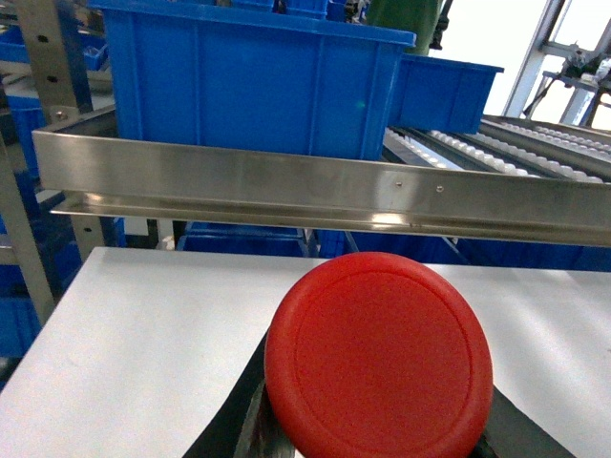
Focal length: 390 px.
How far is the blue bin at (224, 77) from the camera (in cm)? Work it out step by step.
Physical span ≈ 32.1 cm
Edges: (113, 67), (391, 92)
Span in pixels = √((391 − 113)² + (92 − 67)²) = 279 px
Depth = focal length × physical span / span in pixels = 390 × 32.1 / 279 = 44.9 cm
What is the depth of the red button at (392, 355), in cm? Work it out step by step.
Physical span ≈ 3.8 cm
Edges: (265, 355), (489, 355)
Span in pixels = 489 − 265 = 224 px
Depth = focal length × physical span / span in pixels = 390 × 3.8 / 224 = 6.6 cm
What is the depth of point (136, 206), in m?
0.502
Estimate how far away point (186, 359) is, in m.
0.426
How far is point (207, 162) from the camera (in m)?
0.461
